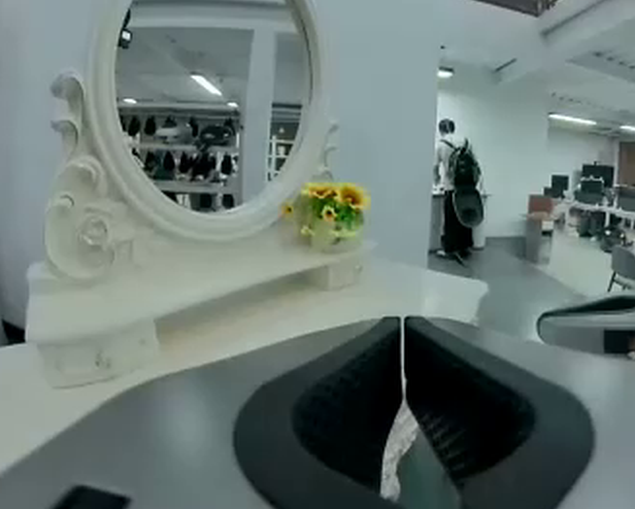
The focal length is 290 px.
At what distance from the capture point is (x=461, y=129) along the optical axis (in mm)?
3402

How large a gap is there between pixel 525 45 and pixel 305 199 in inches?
125.59

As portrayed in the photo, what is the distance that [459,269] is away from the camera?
3.030 m

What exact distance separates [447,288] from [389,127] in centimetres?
56.9

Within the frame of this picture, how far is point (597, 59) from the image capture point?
1.840m

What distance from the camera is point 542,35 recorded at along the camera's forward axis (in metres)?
1.894

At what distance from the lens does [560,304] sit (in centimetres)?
199.4

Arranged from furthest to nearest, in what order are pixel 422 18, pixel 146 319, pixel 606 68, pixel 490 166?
pixel 490 166 → pixel 606 68 → pixel 422 18 → pixel 146 319

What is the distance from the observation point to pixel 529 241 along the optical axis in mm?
3653

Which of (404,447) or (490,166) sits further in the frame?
(490,166)

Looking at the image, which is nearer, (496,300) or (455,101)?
(496,300)

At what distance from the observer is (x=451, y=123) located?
3.339 m

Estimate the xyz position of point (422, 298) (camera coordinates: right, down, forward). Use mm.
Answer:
(236, 108, 661)

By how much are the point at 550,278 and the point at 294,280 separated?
2994 mm

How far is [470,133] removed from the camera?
340.5cm

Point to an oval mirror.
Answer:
(212, 98)

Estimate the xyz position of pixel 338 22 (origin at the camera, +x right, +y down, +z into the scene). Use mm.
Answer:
(30, -746, 773)

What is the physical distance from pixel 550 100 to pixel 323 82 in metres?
4.710
